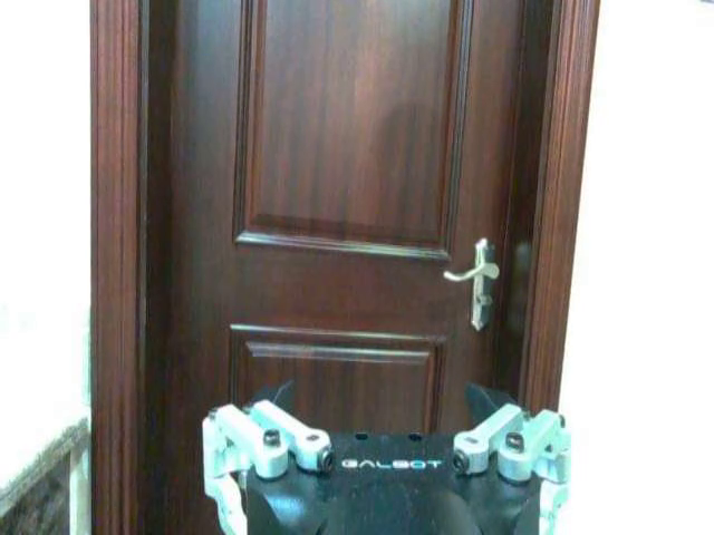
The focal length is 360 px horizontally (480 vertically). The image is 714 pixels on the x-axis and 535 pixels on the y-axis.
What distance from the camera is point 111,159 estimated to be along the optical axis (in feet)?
1.91

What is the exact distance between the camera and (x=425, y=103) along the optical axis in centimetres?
74.7

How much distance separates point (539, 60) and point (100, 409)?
93.2 centimetres

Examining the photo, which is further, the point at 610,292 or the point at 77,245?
the point at 610,292

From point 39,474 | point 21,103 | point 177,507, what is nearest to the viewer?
point 39,474

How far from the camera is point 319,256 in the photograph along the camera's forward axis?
735 mm

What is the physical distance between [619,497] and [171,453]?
931 mm

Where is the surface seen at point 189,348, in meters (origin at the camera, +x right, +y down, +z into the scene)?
(-0.343, 0.118, 0.710)

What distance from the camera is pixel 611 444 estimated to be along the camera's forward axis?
756mm

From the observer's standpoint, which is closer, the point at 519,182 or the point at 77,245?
the point at 77,245

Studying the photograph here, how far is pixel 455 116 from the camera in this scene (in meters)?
0.76

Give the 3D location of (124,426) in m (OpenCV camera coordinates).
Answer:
(-0.404, 0.201, 0.607)

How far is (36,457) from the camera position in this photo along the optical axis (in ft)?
1.65

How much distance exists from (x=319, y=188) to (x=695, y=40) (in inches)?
28.45

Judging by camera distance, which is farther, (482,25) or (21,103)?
(482,25)

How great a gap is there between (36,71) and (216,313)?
0.41 metres

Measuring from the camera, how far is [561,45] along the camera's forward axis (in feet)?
2.22

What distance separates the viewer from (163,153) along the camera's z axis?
0.65m

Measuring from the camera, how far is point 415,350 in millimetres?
774

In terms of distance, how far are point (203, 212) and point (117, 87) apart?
200mm

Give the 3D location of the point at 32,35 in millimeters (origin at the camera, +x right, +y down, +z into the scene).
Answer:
(-539, -284, 591)

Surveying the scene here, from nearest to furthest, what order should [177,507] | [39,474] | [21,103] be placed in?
1. [39,474]
2. [21,103]
3. [177,507]

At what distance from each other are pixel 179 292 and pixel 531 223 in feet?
2.29
